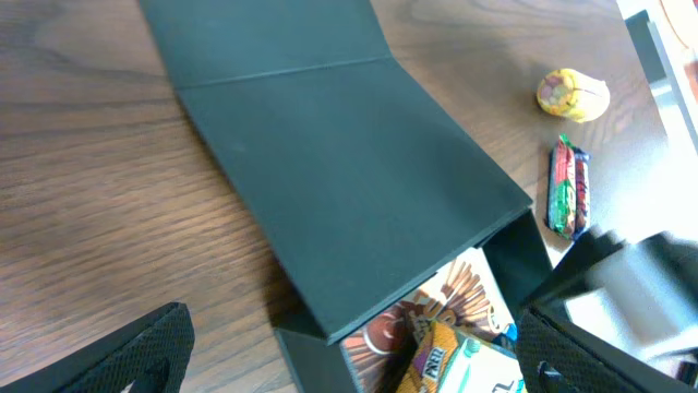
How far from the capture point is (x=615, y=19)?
72.4 cm

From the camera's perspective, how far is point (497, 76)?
43.4 centimetres

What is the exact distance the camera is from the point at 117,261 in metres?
0.19

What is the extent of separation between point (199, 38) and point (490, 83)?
12.86 inches

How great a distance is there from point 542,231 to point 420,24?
27.6 cm

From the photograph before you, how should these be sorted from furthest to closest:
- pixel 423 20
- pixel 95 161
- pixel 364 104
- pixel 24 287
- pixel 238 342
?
pixel 423 20 > pixel 364 104 > pixel 238 342 > pixel 95 161 > pixel 24 287

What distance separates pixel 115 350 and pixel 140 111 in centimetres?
18.5

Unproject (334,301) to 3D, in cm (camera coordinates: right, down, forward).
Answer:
(-0.9, 5.1, 17.2)

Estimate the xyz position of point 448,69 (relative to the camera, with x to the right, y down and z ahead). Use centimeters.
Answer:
(10.4, -13.8, 38.3)

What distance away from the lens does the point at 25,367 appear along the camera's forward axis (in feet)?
0.54

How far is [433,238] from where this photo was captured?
0.21m

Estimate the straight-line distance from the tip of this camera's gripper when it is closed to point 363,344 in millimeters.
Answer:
120

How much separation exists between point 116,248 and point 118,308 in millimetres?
32

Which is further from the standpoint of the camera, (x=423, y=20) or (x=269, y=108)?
(x=423, y=20)

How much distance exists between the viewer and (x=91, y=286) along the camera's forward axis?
0.18 meters

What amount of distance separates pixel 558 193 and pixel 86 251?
0.47 metres

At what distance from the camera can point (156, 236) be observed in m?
0.20

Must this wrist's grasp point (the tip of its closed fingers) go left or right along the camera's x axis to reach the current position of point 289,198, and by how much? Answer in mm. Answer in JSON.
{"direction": "left", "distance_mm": 35}

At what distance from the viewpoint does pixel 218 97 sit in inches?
9.04

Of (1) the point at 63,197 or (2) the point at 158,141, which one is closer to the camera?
(1) the point at 63,197

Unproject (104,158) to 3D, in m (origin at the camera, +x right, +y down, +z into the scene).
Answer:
(-0.139, -0.021, 0.197)

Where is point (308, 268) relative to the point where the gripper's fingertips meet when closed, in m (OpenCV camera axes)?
(-0.021, 0.002, 0.083)

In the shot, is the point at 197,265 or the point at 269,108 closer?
the point at 197,265

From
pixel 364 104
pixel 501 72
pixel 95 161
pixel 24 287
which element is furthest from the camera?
pixel 501 72

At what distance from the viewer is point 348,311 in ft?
0.56

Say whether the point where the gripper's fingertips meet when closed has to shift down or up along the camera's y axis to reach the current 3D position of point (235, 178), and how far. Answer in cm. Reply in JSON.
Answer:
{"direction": "up", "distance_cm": 4.4}

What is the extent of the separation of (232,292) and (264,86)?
140 millimetres
